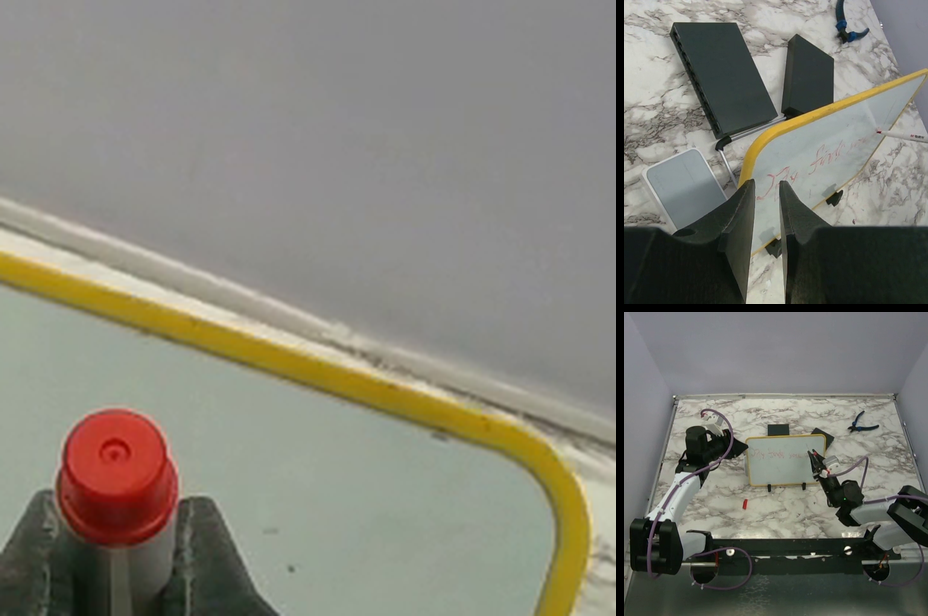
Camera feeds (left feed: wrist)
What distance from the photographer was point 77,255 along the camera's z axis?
2.199 feet

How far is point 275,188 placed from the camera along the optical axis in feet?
2.150

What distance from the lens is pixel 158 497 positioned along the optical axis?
0.337 ft

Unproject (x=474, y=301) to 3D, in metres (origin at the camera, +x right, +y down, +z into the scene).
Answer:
(0.091, -0.003, 0.651)

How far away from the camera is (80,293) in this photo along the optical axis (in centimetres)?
21.5

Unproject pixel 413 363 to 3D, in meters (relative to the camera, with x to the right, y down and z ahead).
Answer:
(0.058, 0.032, 0.653)

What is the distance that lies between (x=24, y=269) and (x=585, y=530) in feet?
0.371

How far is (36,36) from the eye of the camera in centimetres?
65.9

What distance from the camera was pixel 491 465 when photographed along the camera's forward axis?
0.672ft

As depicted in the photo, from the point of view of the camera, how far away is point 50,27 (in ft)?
2.147

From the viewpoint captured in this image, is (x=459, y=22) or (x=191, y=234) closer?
(x=459, y=22)

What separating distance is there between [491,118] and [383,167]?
6.3 cm

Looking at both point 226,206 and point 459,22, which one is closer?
point 459,22

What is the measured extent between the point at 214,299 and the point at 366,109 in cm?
13.7

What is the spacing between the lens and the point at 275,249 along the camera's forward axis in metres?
0.669

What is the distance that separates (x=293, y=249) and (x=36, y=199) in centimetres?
16.5

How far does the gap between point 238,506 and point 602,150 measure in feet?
1.454

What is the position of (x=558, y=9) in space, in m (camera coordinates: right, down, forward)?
(0.121, -0.145, 0.584)

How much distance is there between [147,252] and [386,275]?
0.144 metres

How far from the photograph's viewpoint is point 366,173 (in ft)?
2.095
